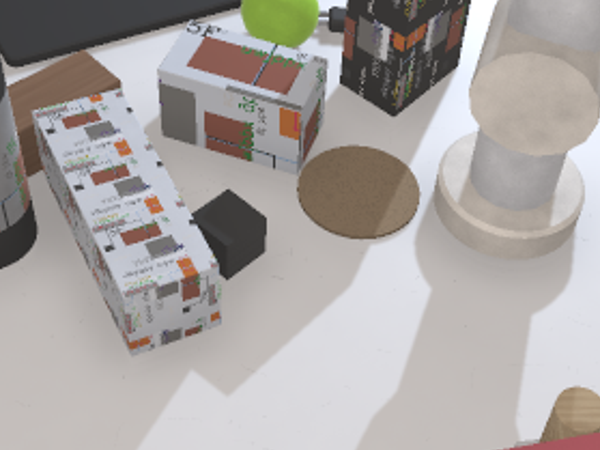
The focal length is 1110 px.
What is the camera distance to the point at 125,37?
41.62 inches

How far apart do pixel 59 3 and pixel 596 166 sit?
1.688 feet

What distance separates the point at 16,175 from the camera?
834 millimetres

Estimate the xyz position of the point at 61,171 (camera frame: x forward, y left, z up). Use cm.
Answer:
(85.1, 17.4, 3.9)

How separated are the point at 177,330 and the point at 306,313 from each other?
0.100 m

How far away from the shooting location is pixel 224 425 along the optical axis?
0.795m

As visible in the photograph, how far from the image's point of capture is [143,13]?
1066mm

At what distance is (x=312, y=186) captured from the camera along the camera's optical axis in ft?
3.099

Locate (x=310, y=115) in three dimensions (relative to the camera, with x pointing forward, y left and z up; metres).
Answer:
(0.940, -0.010, 0.091)

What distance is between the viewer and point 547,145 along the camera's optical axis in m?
0.813

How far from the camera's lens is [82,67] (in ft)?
3.132

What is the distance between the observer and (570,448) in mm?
434

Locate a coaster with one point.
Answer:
[358, 192]

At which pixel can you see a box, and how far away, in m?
(241, 95), 0.911 m
